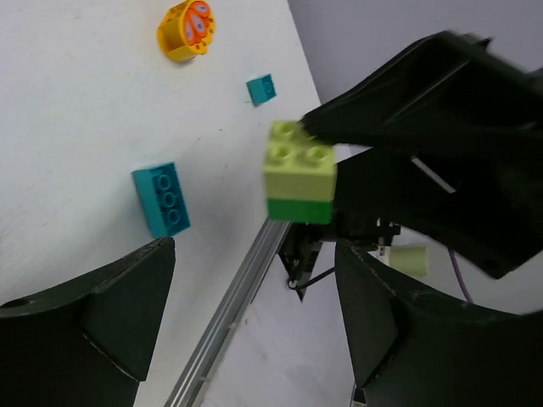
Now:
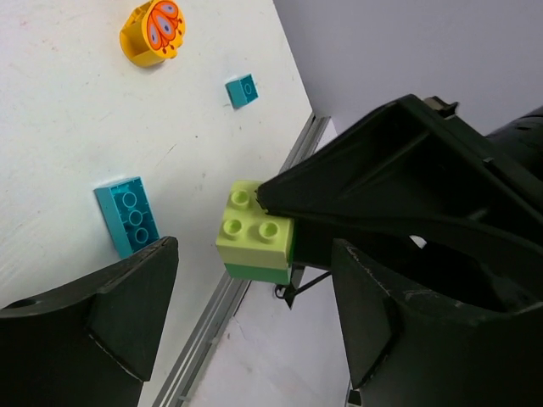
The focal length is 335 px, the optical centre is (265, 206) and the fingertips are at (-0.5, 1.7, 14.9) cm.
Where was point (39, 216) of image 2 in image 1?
[85, 193]
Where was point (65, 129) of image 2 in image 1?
[109, 115]
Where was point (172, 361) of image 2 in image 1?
[195, 341]
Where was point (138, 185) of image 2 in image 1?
[172, 169]
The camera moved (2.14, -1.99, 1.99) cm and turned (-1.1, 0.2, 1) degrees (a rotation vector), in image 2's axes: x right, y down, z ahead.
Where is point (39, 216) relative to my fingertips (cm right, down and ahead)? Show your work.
Same point in image 1: (85, 193)
Lens distortion: small
With the camera's turn undone = (85, 193) rotated by (1.1, -0.2, -1) degrees = (83, 190)
Shift in x = 83 − 39 = 44 px
Pixels from centre = 83 − 265 = -182 px
Depth = (focal length × move right − pixels from centre × move ahead) ÷ shift = (335 × 2.14 − (-182) × 1.99) ÷ 44 = (716.9 − (-362.18)) ÷ 44 = 1079.08 ÷ 44 = 24.5 cm
Right of the camera ≈ -16.8 cm
Down from the camera ≈ 0.7 cm
Offset = (right, down, depth) − fingertips = (-16.8, 0.7, 24.5) − (-0.5, 1.7, 14.9) = (-16.3, -1.0, 9.6) cm
Would the fingertips close on that exact spot? no
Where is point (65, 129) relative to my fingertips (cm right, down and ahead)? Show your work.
Same point in image 1: (109, 115)
Lens distortion: small
With the camera's turn undone = (109, 115) rotated by (1.1, -0.2, -1) degrees = (105, 111)
Shift in x = 105 − 65 = 40 px
Pixels from centre = 105 − 265 = -160 px
Depth = (focal length × move right − pixels from centre × move ahead) ÷ shift = (335 × 2.14 − (-160) × 1.99) ÷ 40 = (716.9 − (-318.4)) ÷ 40 = 1035.3 ÷ 40 = 25.9 cm
Right of the camera ≈ -15.6 cm
Down from the camera ≈ -6.1 cm
Offset = (right, down, depth) − fingertips = (-15.6, -6.1, 25.9) − (-0.5, 1.7, 14.9) = (-15.1, -7.8, 11.0) cm
Would the fingertips close on that exact spot? no
